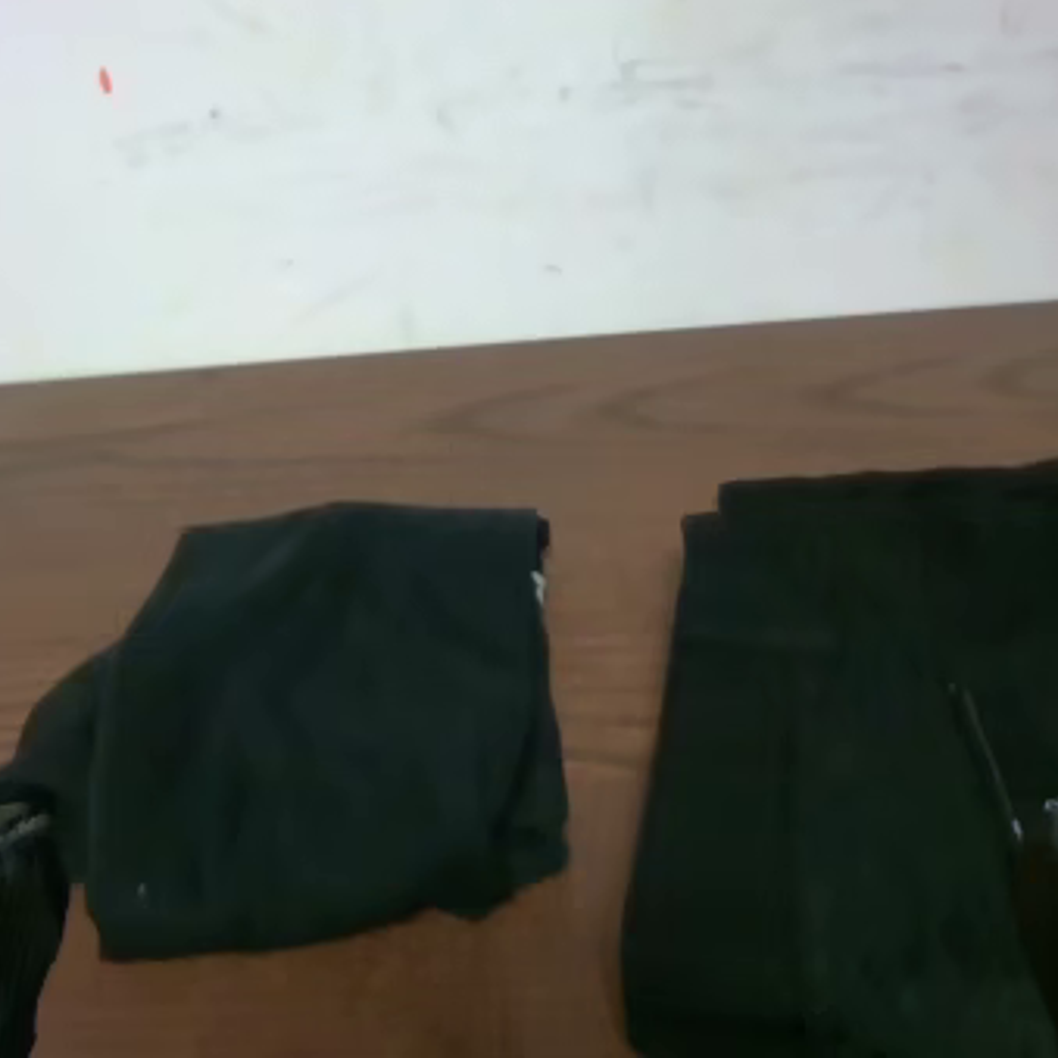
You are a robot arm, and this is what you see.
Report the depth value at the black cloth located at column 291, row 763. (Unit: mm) 292 millimeters
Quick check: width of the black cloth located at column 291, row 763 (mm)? 169 millimeters
